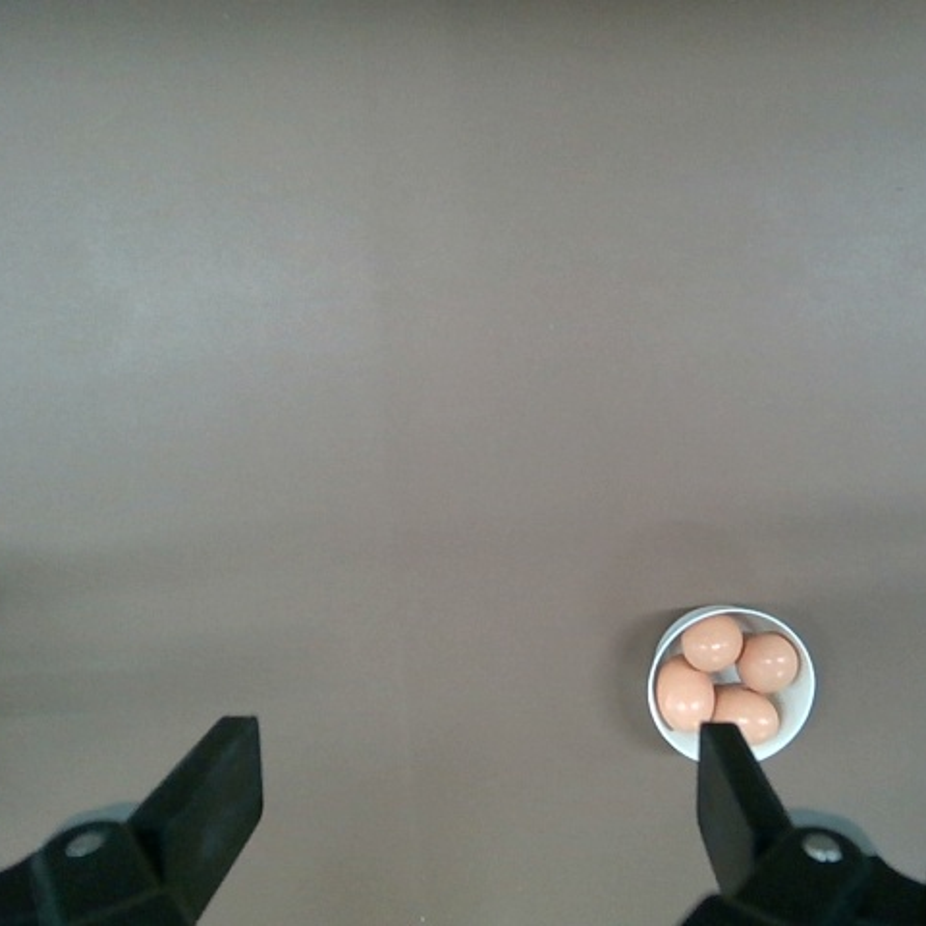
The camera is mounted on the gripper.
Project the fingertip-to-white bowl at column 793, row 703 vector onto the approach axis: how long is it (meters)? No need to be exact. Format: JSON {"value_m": 0.35}
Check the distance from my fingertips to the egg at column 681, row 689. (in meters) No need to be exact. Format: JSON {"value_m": 0.39}
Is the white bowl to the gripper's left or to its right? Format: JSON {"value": "right"}
